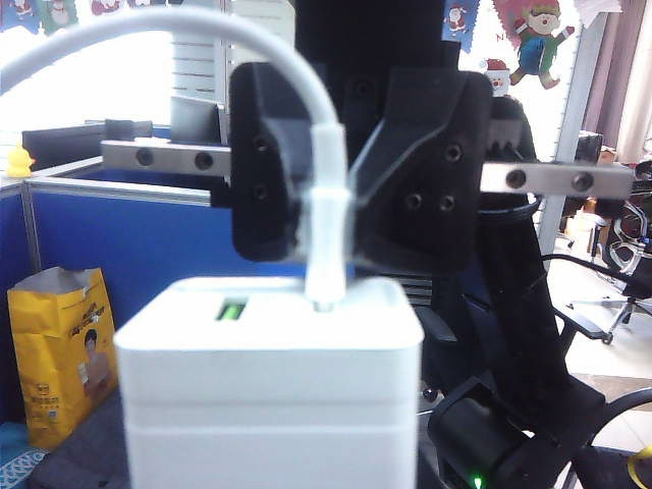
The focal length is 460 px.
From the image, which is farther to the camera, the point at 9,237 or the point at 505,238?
the point at 9,237

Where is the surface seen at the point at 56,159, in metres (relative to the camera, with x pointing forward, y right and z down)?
(1.055, -0.632, -0.196)

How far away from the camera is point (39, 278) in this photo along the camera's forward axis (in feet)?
2.638

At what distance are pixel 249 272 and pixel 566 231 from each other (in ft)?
9.912

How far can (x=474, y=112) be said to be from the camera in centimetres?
13.4

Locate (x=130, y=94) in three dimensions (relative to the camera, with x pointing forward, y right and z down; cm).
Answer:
(203.1, -89.1, -66.2)

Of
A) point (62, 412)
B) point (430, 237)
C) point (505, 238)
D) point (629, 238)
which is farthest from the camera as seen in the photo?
point (629, 238)

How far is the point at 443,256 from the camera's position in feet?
0.443

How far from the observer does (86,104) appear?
204.6 cm

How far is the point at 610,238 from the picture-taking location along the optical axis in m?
2.552

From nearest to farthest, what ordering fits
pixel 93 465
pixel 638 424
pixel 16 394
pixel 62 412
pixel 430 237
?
pixel 430 237
pixel 93 465
pixel 62 412
pixel 16 394
pixel 638 424

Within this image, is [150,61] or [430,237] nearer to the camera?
[430,237]

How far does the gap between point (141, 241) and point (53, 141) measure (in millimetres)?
420

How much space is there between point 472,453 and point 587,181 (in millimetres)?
273

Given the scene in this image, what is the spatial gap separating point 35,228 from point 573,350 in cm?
239.8

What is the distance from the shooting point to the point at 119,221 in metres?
0.838

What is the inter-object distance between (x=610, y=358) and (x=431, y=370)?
1.095m

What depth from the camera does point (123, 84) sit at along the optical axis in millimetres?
2022

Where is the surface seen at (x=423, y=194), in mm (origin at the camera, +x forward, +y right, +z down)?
(132, 25, -15)

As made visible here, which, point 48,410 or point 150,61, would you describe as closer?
point 48,410

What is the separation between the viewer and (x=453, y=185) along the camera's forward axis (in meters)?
0.135

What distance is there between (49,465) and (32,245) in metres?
0.398

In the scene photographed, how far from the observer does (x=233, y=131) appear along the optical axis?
0.463 ft
